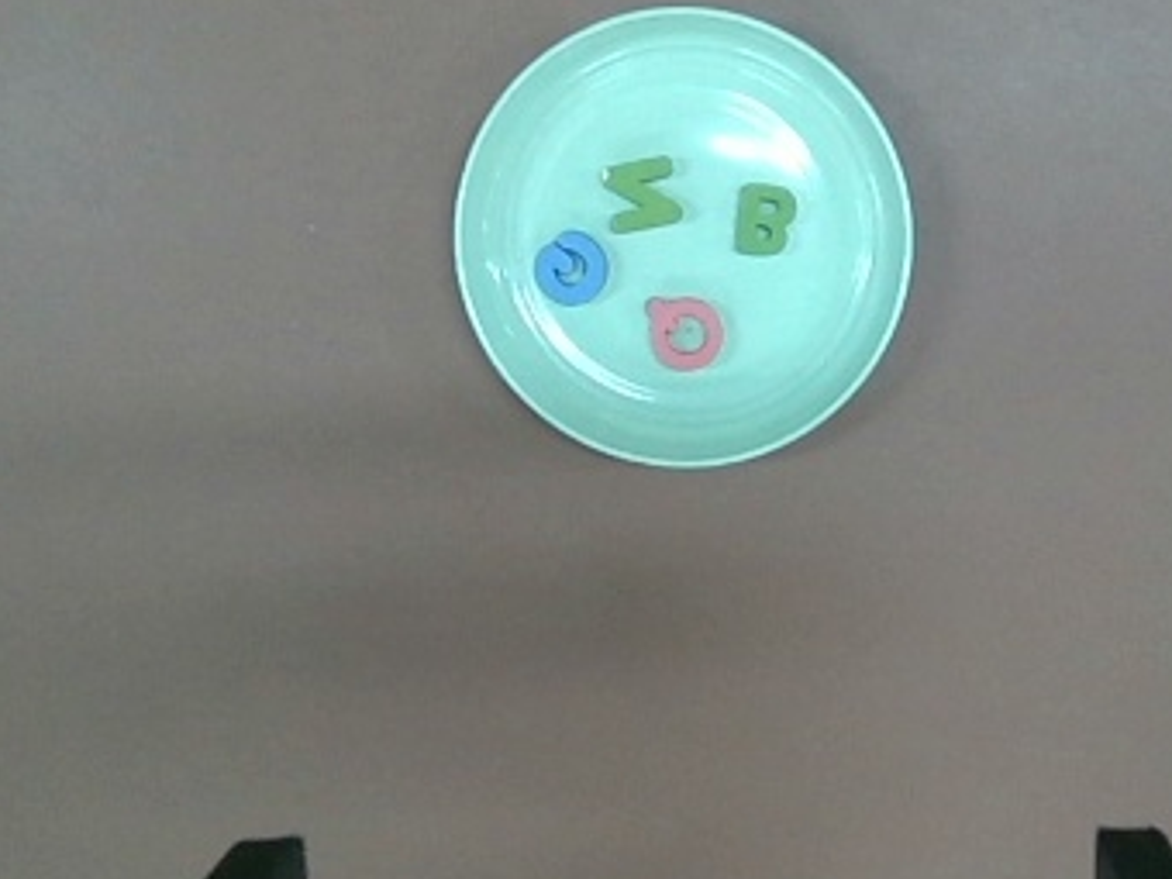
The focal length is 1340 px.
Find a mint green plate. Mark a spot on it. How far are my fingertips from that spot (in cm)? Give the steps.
Where the fingertips would meet: pixel (702, 856), depth ≈ 16.4 cm
Mint green plate: pixel (508, 125), depth ≈ 57.4 cm
Ahead = object depth - fingertip depth = 57.4 - 16.4 = 41.0 cm
Right of the fingertips ≈ -11.1 cm
Down from the fingertips ≈ -16.5 cm
Total distance = √(ahead² + right² + down²) = √(41.0² + (-11.1)² + (-16.5)²) = 45.6 cm
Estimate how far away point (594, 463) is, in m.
0.614
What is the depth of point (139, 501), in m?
0.621
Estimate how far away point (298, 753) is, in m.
0.636
